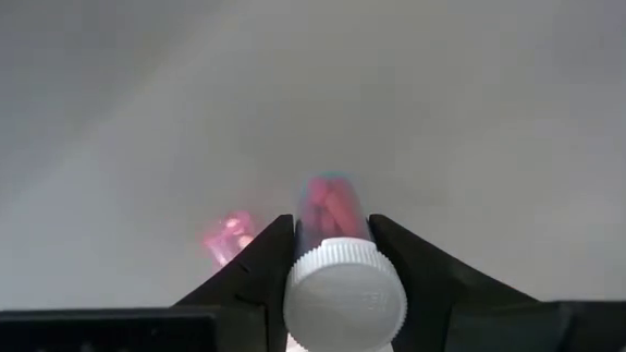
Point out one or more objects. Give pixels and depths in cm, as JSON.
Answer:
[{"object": "pink medicine bottle", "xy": [331, 215], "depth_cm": 9.7}, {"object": "white cap", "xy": [345, 295], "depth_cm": 7.3}]

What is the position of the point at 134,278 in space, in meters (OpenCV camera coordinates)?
(-0.094, 0.054, 0.185)

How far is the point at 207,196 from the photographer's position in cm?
16.4

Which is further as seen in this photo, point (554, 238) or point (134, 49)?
point (554, 238)

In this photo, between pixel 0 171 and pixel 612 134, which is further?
pixel 0 171

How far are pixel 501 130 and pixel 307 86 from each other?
3.29 inches

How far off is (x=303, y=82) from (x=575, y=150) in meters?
0.118

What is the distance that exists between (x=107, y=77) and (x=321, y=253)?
0.422 feet

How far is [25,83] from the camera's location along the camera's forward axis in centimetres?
15.1

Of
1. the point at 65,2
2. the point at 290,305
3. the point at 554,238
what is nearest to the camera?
the point at 290,305

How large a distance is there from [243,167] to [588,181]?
15.2 cm

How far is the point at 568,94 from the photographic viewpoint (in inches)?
5.55

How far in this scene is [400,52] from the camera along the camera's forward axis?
0.457 feet

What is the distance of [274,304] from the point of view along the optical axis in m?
0.066

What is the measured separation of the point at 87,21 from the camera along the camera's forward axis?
0.140 m

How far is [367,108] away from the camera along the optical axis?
14.7 cm

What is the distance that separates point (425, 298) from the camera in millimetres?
70

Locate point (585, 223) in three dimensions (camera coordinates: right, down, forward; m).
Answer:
(0.126, 0.022, 0.164)
